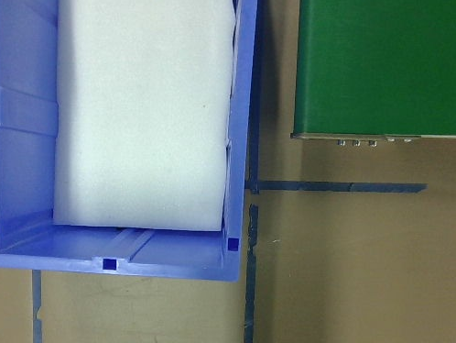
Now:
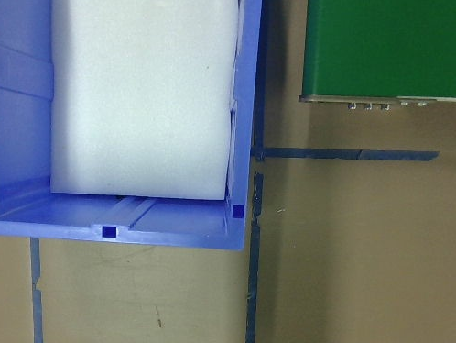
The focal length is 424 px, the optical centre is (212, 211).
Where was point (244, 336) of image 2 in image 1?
out of view
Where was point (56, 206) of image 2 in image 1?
[58, 239]
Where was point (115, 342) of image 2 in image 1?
out of view
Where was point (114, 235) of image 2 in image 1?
[114, 267]
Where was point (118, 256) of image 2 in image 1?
[118, 286]
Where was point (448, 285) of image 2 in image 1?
[440, 313]
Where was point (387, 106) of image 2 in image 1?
[375, 143]
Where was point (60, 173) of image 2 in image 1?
[63, 206]
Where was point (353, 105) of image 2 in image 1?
[342, 141]
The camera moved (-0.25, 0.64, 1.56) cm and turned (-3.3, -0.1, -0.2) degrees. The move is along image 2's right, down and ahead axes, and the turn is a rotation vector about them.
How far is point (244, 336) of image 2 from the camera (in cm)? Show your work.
Match in image 1: out of view, so can't triangulate
Depth by eye: about 48.0 cm
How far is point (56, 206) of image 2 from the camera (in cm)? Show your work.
Match in image 1: (58, 239)
Lens distortion: small
Corrected for the turn = (58, 239) rotated by (3.3, 0.1, 0.2) degrees = (59, 214)
Shift in y = 214 - 206 = 8 px, too small to triangulate
Depth by eye: about 38.7 cm
